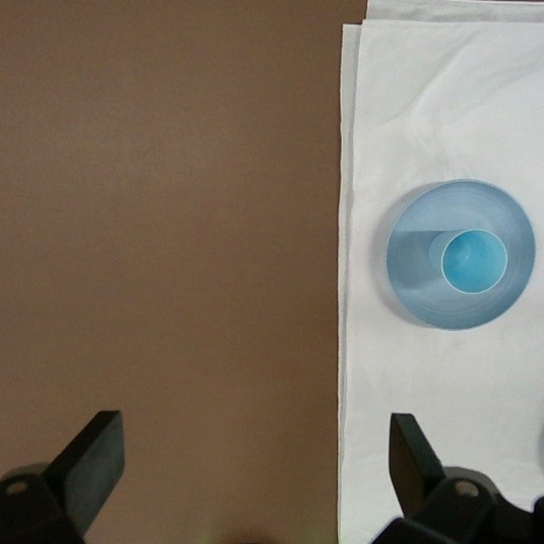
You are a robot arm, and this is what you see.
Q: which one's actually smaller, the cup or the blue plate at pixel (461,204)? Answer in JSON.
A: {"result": "cup"}
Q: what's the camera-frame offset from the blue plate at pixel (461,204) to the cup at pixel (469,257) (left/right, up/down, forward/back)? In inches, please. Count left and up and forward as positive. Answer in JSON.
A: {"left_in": -0.2, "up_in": -2.8, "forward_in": -0.6}
